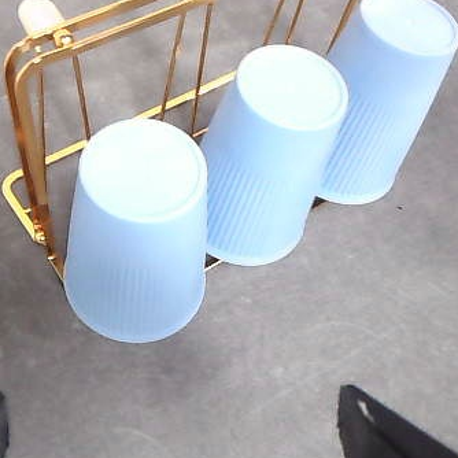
### To touch the cups and then the cupholder, should the gripper travel to the right or left?
Left.

### Is the list [the cupholder, the cups] already sorted by image x from largest to smallest, with x growing rightward?
No.

### In a top-to-bottom list of what's in the photo, would the cupholder be placed after the cups?
No.

